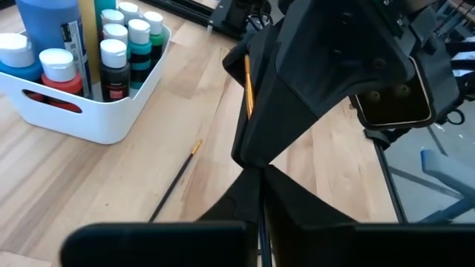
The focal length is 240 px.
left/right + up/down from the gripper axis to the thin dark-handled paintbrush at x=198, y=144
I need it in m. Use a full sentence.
To center the thin dark-handled paintbrush at x=198, y=144 on the tool axis, the gripper moves 0.071 m left and 0.077 m down.
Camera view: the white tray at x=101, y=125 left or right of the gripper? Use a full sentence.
Compared with the jaws, the white tray at x=101, y=125 is off to the left.
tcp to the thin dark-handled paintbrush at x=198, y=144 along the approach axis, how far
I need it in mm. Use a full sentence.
The axial distance from the jaws to the thin dark-handled paintbrush at x=198, y=144 is 232 mm.
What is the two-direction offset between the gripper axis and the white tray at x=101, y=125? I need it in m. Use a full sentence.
Aligning the claw with the white tray at x=101, y=125 in the end effector's frame takes 0.169 m left and 0.027 m down.
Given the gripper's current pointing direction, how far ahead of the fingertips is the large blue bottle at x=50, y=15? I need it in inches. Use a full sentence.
The fingertips would come level with the large blue bottle at x=50, y=15 after a forward move of 6.1 in.
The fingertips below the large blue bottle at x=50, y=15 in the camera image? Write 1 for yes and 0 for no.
1.
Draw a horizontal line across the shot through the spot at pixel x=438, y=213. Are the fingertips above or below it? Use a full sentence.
In the shot, the fingertips are above the spot at pixel x=438, y=213.
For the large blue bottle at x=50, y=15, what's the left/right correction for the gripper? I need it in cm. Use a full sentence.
The left-right offset of the large blue bottle at x=50, y=15 with respect to the end effector is 19.1 cm left.
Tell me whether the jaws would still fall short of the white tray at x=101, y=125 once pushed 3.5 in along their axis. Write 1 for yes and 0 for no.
1
